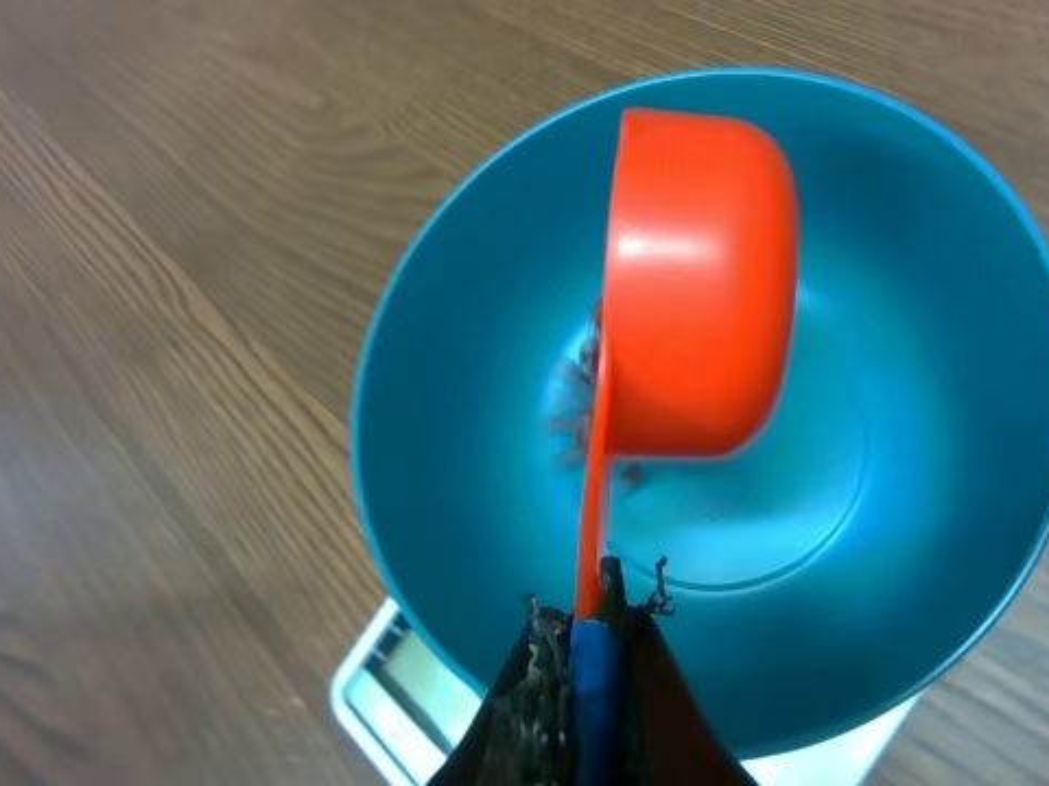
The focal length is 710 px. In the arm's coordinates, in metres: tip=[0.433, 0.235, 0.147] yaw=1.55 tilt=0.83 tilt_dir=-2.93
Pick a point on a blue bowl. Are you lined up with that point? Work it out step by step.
Blue bowl: pixel (849, 538)
Where the gripper would land if it went straight down: (706, 661)
Error right in the image ≈ 0.040 m
Error up in the image ≈ 0.033 m
Image right, in the arm's axes = (cos(yaw), sin(yaw)) = (cos(1.55), sin(1.55)) = (0.021, 1.000)
Image up, in the arm's axes = (-sin(yaw), cos(yaw)) = (-1.000, 0.021)
Move = error right × image right + error up × image up = 0.040 × (0.021, 1.000) + 0.033 × (-1.000, 0.021) = (-0.032, 0.041) m
Target = tip + move = (0.433, 0.235) + (-0.032, 0.041) = (0.401, 0.276) m
Distance to move = √((-0.032)² + 0.041²) = 0.052 m
Lined up (within 0.02 m)? 0.052 ≥ 0.02, so no
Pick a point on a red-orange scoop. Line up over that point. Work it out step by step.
Red-orange scoop: pixel (702, 206)
Where the gripper would land if it went straight down: (706, 661)
Error right in the image ≈ 0.017 m
Error up in the image ≈ 0.060 m
Image right, in the arm's axes = (cos(yaw), sin(yaw)) = (cos(1.55), sin(1.55)) = (0.021, 1.000)
Image up, in the arm's axes = (-sin(yaw), cos(yaw)) = (-1.000, 0.021)
Move = error right × image right + error up × image up = 0.017 × (0.021, 1.000) + 0.060 × (-1.000, 0.021) = (-0.060, 0.018) m
Target = tip + move = (0.433, 0.235) + (-0.060, 0.018) = (0.373, 0.253) m
Distance to move = √((-0.060)² + 0.018²) = 0.063 m
Lined up already (within 0.02 m)? 0.063 ≥ 0.02, so no
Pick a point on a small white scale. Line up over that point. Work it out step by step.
Small white scale: pixel (407, 706)
Where the gripper would land if it went straight down: (706, 661)
Error right in the image ≈ -0.107 m
Error up in the image ≈ -0.014 m
Image right, in the arm's axes = (cos(yaw), sin(yaw)) = (cos(1.55), sin(1.55)) = (0.021, 1.000)
Image up, in the arm's axes = (-sin(yaw), cos(yaw)) = (-1.000, 0.021)
Move = error right × image right + error up × image up = -0.107 × (0.021, 1.000) + (-0.014) × (-1.000, 0.021) = (0.012, -0.107) m
Target = tip + move = (0.433, 0.235) + (0.012, -0.107) = (0.445, 0.128) m
Distance to move = √(0.012² + (-0.107)²) = 0.108 m
Lined up already (within 0.02 m)? 0.108 ≥ 0.02, so no
